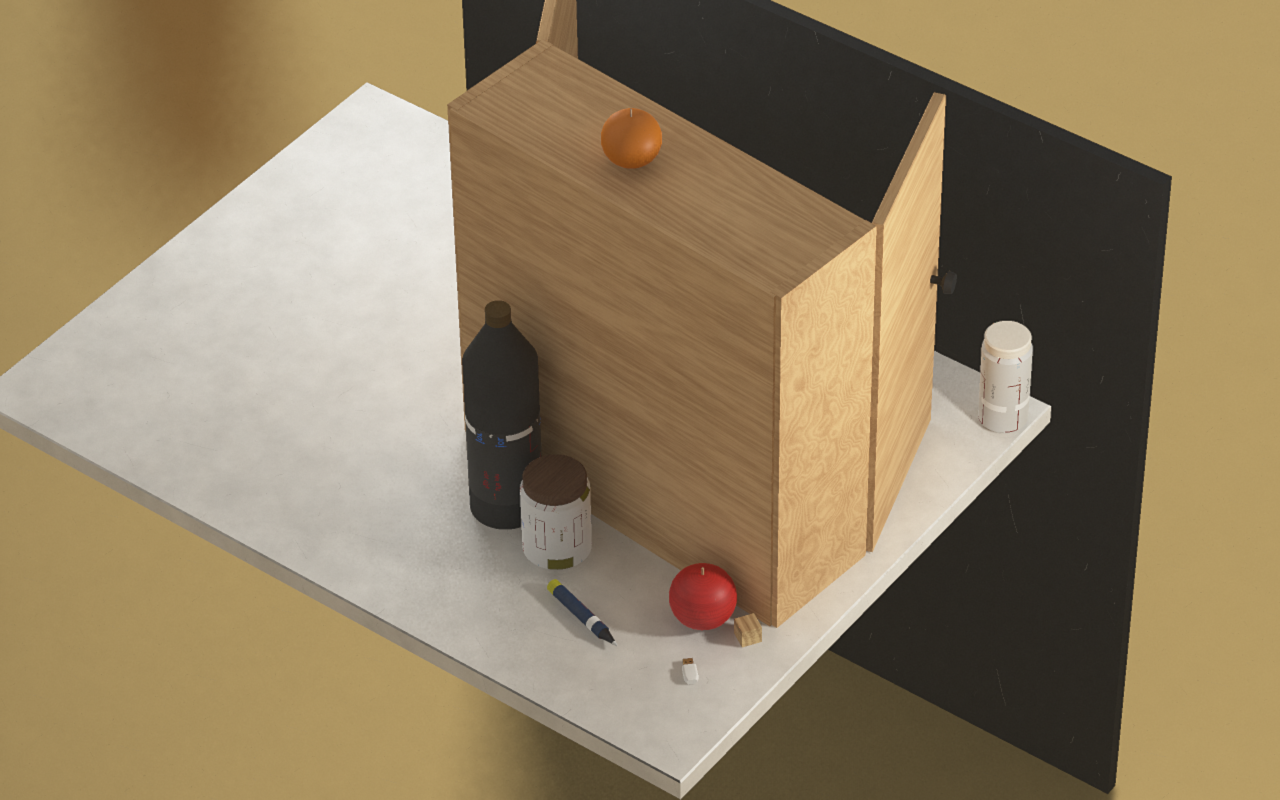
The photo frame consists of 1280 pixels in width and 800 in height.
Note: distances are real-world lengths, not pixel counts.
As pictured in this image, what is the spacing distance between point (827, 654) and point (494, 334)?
1398 mm

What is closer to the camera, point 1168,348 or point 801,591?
point 801,591

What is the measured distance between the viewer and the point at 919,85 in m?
5.450

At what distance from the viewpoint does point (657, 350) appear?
4.895 m

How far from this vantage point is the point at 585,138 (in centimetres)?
488.8

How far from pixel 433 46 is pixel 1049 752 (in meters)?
1.869

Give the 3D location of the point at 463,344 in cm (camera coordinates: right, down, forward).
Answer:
(-21.0, -6.6, 517.2)

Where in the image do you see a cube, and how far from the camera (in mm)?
(747,630), 4995 mm

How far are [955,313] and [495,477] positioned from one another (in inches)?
32.62

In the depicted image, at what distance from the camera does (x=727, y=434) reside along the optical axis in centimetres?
488.6

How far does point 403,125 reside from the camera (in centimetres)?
571.3

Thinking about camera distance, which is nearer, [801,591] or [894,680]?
[801,591]

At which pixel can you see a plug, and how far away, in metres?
[689, 671], 4.969 metres

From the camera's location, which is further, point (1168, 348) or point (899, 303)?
point (1168, 348)

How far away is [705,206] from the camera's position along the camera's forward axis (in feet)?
15.744

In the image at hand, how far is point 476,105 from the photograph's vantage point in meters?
4.933

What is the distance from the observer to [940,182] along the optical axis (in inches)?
197.64

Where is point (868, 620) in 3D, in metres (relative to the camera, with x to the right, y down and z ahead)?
(0.323, 0.312, 6.145)

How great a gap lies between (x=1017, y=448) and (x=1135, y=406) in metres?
0.326
